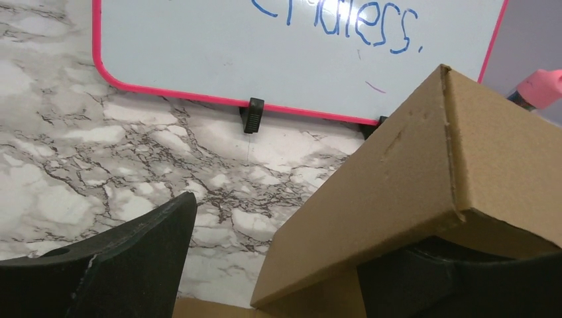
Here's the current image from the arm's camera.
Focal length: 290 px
1. The cardboard at pixel (451, 175) left of the gripper? (yes/no)
No.
2. The pink-capped bottle at pixel (537, 93) left of the gripper? (yes/no)
No.
3. The whiteboard at pixel (331, 57) left of the gripper? (yes/no)
No.
4. If the hand keeps moving straight where it points, how far until the fingertips are level with the whiteboard at pixel (331, 57) (cm)?
18.2 cm.
